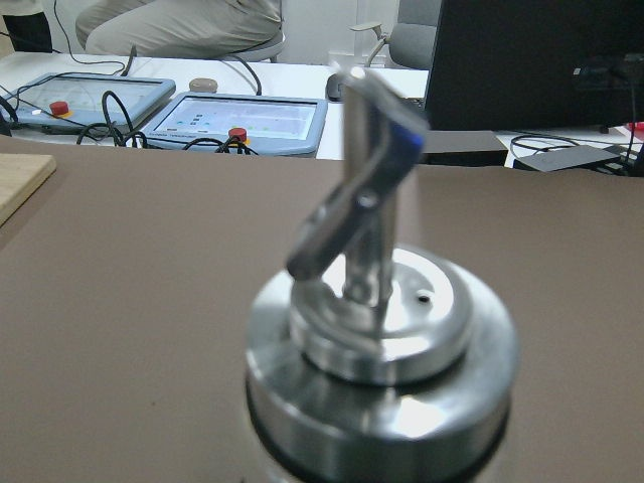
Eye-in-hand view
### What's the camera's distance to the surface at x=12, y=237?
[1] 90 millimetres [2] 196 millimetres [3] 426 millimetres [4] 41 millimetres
[3]

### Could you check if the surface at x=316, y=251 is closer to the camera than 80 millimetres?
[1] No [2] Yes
[1]

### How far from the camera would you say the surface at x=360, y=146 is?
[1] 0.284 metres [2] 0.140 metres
[2]

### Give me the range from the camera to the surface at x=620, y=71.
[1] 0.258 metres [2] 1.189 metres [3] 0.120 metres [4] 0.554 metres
[4]

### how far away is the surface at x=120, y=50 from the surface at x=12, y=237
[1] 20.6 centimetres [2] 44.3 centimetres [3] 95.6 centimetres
[3]

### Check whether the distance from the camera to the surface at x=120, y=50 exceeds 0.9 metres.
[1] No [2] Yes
[2]

